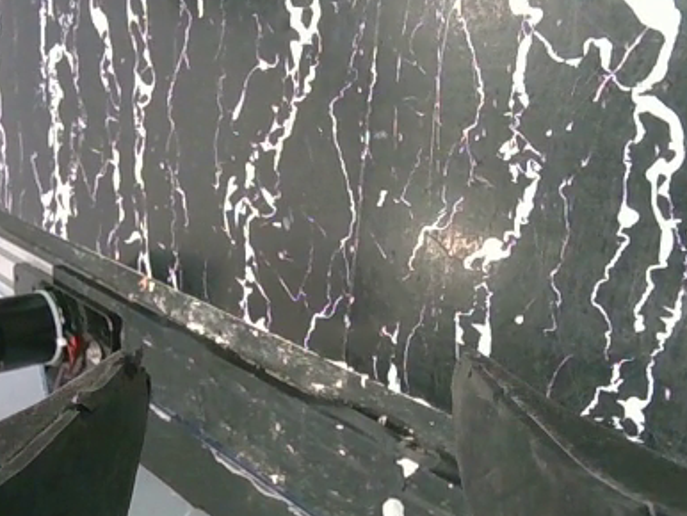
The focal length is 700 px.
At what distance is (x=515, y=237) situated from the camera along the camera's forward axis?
282 mm

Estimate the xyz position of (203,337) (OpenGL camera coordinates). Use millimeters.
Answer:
(-92, -52, -455)

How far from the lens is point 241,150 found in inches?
15.70

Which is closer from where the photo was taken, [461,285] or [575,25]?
[575,25]

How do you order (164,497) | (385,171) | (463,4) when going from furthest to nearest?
1. (164,497)
2. (385,171)
3. (463,4)

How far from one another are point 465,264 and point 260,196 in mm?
138

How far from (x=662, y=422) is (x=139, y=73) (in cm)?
37.8

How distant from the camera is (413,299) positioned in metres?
0.322

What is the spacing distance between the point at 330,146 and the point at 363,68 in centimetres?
4.2

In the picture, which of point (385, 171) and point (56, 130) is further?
point (56, 130)

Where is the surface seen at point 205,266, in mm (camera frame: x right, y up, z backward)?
(-87, -5, -437)

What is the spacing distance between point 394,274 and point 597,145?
4.35 inches

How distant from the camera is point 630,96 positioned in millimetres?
245

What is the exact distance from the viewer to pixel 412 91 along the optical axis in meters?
0.310

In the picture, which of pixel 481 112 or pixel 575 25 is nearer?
pixel 575 25

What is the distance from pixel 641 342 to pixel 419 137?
0.124 metres

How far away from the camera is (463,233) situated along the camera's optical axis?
0.982 ft

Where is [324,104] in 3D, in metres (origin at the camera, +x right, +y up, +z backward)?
(-0.010, 0.076, -0.348)

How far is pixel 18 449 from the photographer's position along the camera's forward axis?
0.287 feet

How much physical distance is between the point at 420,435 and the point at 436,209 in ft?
0.354

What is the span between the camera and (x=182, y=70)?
43.0 centimetres

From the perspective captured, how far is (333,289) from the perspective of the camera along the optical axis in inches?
14.11

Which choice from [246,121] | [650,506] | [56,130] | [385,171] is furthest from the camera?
[56,130]
